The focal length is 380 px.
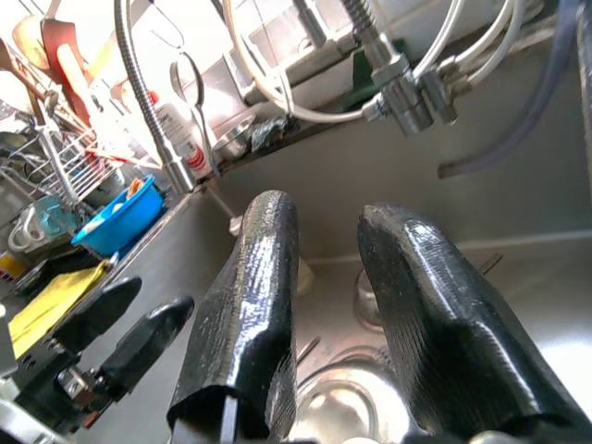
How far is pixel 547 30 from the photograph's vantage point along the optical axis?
0.282 m

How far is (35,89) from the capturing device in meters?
0.646

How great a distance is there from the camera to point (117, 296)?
0.304m

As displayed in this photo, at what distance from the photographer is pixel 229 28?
0.418 meters

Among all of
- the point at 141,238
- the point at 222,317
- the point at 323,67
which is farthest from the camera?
the point at 141,238

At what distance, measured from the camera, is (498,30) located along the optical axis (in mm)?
274

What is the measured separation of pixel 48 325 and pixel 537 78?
0.645 meters

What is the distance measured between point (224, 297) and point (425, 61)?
0.258 meters

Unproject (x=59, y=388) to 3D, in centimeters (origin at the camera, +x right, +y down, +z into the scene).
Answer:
(-15.5, 10.9, 23.5)

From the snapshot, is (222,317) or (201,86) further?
(201,86)

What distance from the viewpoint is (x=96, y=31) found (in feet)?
2.159

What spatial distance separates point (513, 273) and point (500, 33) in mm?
249

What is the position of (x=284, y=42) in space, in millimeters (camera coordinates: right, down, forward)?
(-24, -227, 489)

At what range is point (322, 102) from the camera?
0.470 metres

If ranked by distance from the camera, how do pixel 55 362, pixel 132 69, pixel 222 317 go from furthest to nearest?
pixel 132 69 → pixel 55 362 → pixel 222 317

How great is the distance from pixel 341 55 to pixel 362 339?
0.339 metres

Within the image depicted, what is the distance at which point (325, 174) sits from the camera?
1.675ft

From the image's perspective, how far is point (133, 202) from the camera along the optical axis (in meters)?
0.580

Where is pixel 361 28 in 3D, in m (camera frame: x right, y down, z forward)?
(0.036, -0.115, 0.231)

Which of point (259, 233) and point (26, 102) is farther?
point (26, 102)

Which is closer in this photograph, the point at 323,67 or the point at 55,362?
the point at 55,362

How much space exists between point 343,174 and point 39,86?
0.569m

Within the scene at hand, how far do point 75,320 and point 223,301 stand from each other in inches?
10.95
